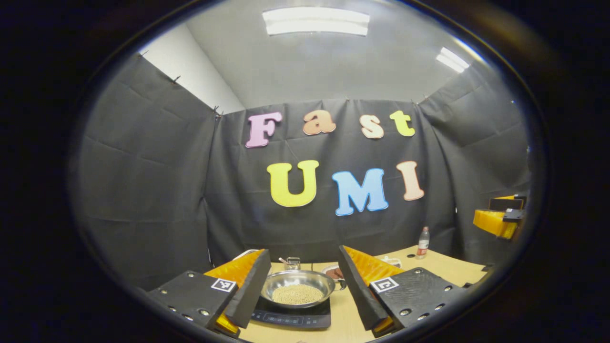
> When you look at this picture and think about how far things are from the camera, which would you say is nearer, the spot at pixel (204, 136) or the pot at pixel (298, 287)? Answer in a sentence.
The nearer to the camera, of the spot at pixel (204, 136) and the pot at pixel (298, 287), is the pot at pixel (298, 287).
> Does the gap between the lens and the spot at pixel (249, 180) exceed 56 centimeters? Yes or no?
Yes.
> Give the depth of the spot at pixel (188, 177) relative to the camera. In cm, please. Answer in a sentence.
The distance from the camera to the spot at pixel (188, 177) comes out to 84.5 centimeters.
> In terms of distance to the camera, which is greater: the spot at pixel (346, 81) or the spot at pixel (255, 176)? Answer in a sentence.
Of the pair the spot at pixel (346, 81) and the spot at pixel (255, 176), the one farther out is the spot at pixel (346, 81).
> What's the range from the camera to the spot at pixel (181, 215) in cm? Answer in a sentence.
The distance from the camera to the spot at pixel (181, 215) is 70.3 centimeters.
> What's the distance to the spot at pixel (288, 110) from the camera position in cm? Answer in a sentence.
From where the picture was taken, the spot at pixel (288, 110) is about 124.6 centimeters away.
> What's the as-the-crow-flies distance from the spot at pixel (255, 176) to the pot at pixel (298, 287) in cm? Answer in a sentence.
The direct distance between the spot at pixel (255, 176) and the pot at pixel (298, 287) works out to 85.6 centimeters.
